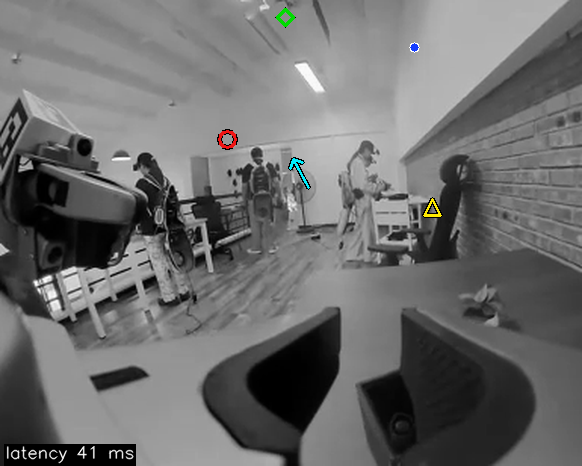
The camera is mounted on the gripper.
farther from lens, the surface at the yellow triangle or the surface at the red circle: surface at the red circle
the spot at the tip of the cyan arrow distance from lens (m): 4.8
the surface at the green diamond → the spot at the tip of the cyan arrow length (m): 3.0
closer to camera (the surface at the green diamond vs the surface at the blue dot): surface at the blue dot
